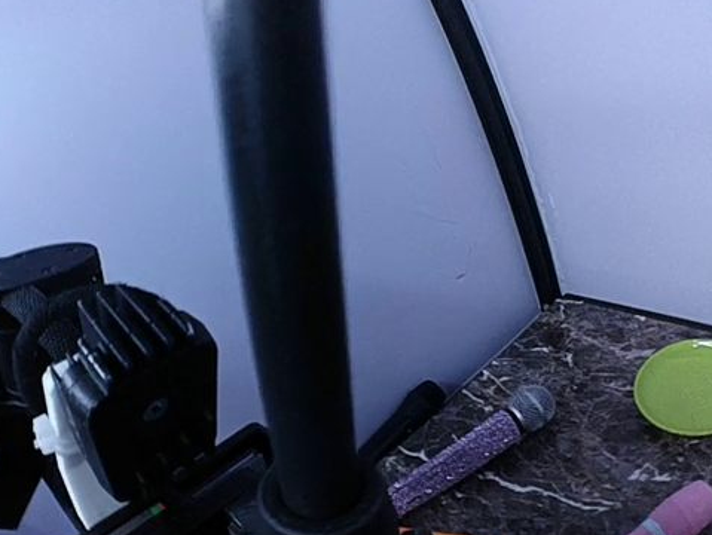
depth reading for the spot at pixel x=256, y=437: 178 millimetres
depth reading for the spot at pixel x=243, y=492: 151 millimetres
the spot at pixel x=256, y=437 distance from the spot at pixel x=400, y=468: 453 millimetres
